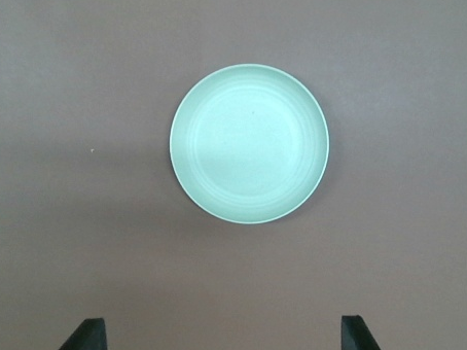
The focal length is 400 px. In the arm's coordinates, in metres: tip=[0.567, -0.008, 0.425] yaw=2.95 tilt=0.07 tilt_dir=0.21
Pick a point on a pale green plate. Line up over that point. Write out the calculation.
Pale green plate: at (249, 132)
Where the gripper would land: (259, 178)
Error right in the picture ≈ -0.014 m
Error up in the picture ≈ 0.069 m
Picture right, in the arm's axes = (cos(yaw), sin(yaw)) = (cos(2.95), sin(2.95)) = (-0.982, 0.190)
Picture up, in the arm's axes = (-sin(yaw), cos(yaw)) = (-0.190, -0.982)
Move = error right × picture right + error up × picture up = -0.014 × (-0.982, 0.190) + 0.069 × (-0.190, -0.982) = (0.001, -0.070) m
Target = tip + move = (0.567, -0.008) + (0.001, -0.070) = (0.568, -0.078) m
Distance to move = √(0.001² + (-0.070)²) = 0.070 m
Already lined up (within 0.02 m)? 0.070 ≥ 0.02, so no
